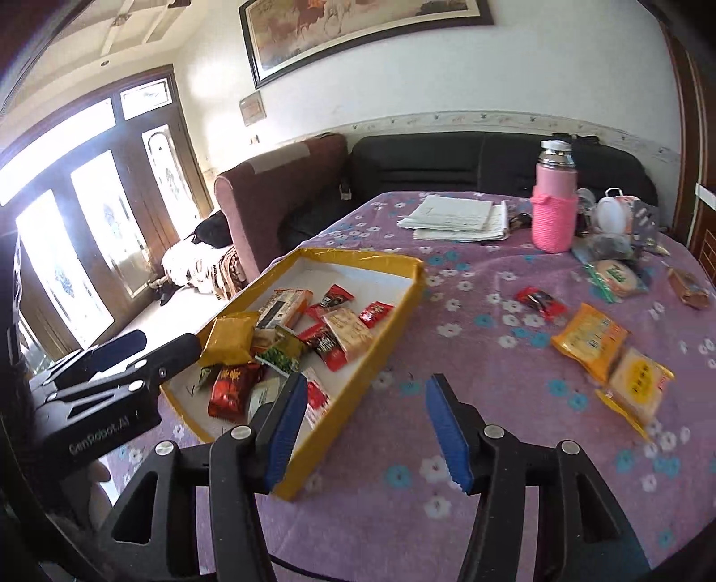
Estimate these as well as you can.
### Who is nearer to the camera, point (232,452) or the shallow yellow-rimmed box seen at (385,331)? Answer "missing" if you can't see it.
Point (232,452) is closer to the camera.

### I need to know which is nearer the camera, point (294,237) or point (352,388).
It's point (352,388).

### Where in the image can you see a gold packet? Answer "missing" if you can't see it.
(231,338)

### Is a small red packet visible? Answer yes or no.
Yes.

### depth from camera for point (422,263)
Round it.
Roughly 0.35 meters.

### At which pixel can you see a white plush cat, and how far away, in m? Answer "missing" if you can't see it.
missing

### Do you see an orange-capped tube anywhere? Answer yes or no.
No.

